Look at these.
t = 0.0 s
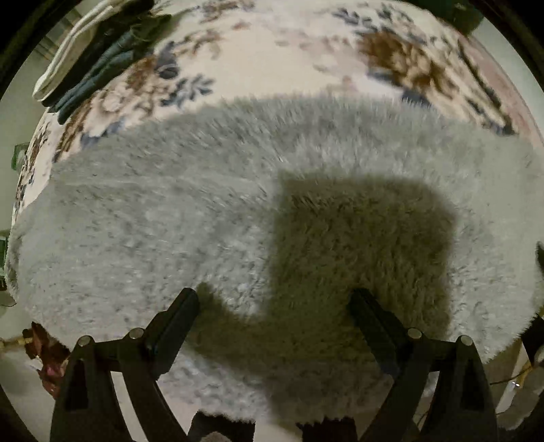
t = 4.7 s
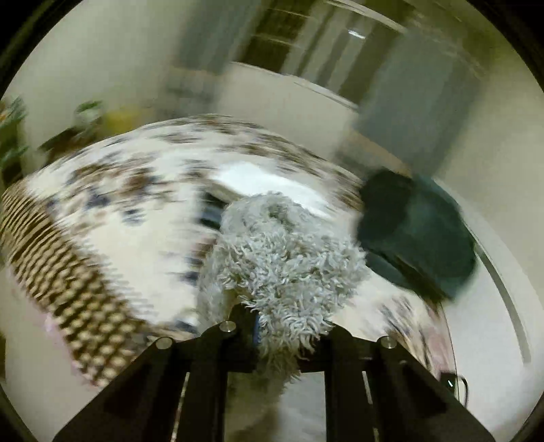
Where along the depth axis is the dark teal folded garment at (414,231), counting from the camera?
69.7 cm
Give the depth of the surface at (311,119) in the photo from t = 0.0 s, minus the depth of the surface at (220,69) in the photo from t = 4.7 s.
-141.4 cm
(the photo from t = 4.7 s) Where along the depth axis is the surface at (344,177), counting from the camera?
148.6 cm
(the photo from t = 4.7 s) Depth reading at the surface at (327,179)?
129.3 cm
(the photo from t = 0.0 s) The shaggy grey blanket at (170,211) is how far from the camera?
12.3 cm
